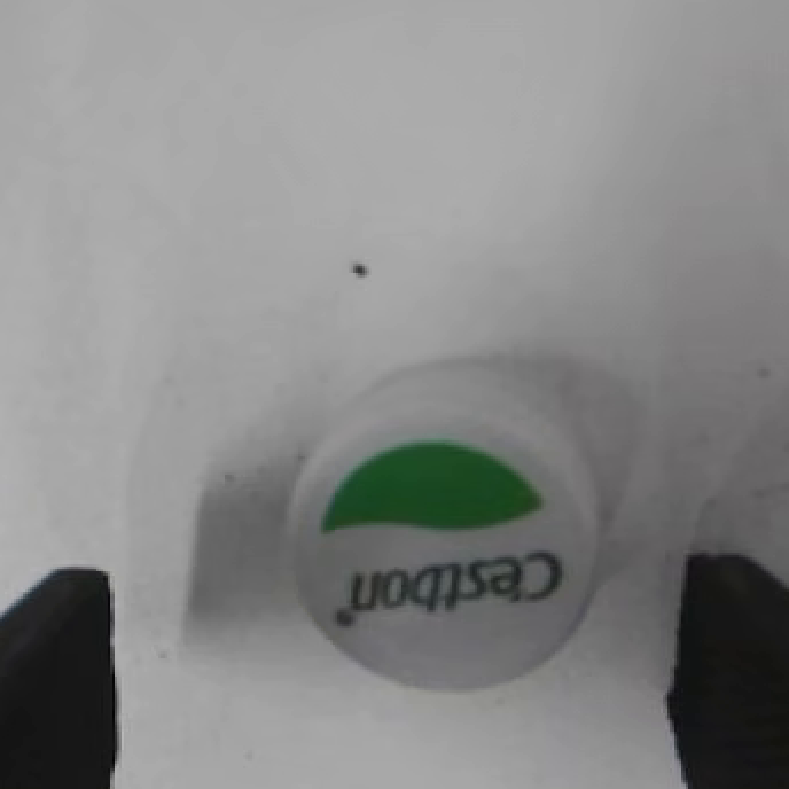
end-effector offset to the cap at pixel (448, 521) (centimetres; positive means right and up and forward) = (0.4, 1.8, -0.4)
